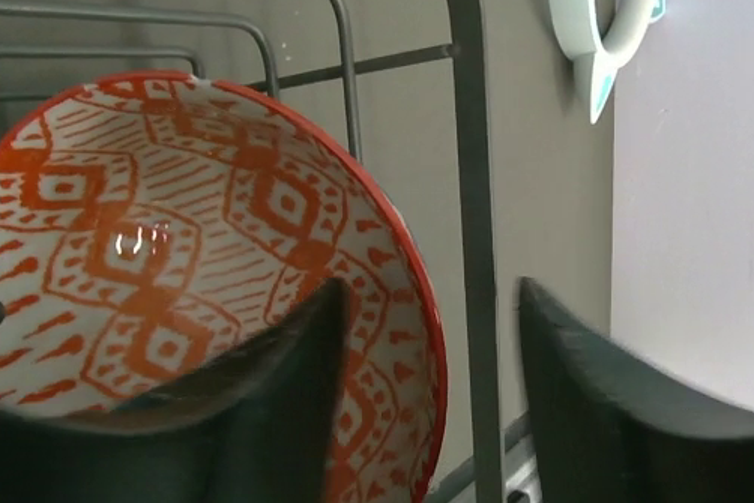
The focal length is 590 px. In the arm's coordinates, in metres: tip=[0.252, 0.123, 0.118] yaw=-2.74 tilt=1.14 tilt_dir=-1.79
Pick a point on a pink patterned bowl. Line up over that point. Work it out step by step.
Pink patterned bowl: pixel (156, 213)
Spot straight below the gripper: (206, 256)
Offset right in the image ≈ -0.043 m
Offset up in the image ≈ 0.018 m
Image right, in the arm's axes = (cos(yaw), sin(yaw)) = (cos(-2.74), sin(-2.74)) = (-0.920, -0.391)
Image up, in the arm's axes = (-sin(yaw), cos(yaw)) = (0.391, -0.920)
Move = offset right × image right + offset up × image up = -0.043 × (-0.920, -0.391) + 0.018 × (0.391, -0.920) = (0.047, 0.000) m
New position = tip + move = (0.252, 0.123) + (0.047, 0.000) = (0.299, 0.123) m
Length of the move = √(0.047² + 0.000²) = 0.047 m
Lined up to begin with (within 0.02 m)? 0.047 ≥ 0.02, so no
